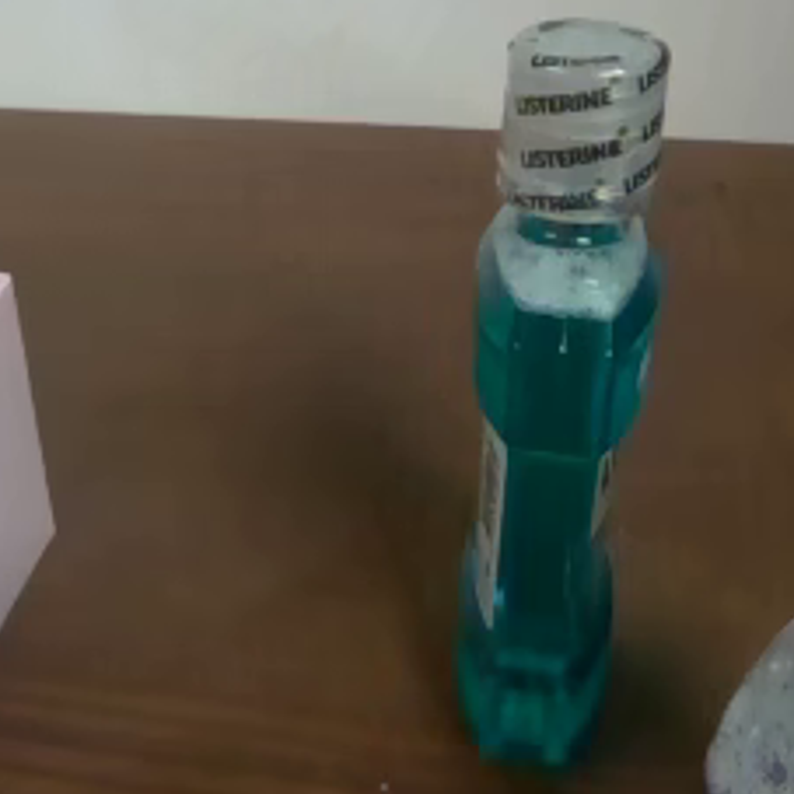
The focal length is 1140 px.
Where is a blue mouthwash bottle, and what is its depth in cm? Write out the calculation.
Pixel: (564, 260)
Edges: (478, 389), (639, 396)
Size in the image = √((639 − 478)² + (396 − 389)²) = 161 px
True size ≈ 3.2 cm
Distance from the camera = focal length × true size / size in the image = 1140 × 3.2 / 161 = 22.7 cm
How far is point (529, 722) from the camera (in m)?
0.269
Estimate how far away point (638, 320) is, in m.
0.222
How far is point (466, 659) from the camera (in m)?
0.280
